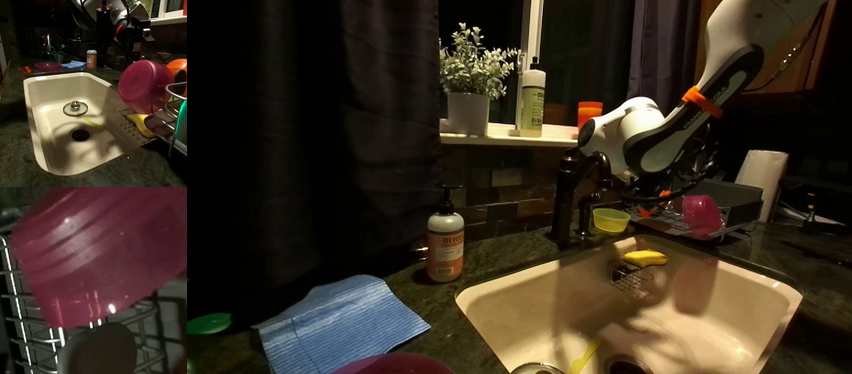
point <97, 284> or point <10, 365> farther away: Point <10, 365>
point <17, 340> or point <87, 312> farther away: Point <17, 340>
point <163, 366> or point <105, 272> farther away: Point <163, 366>
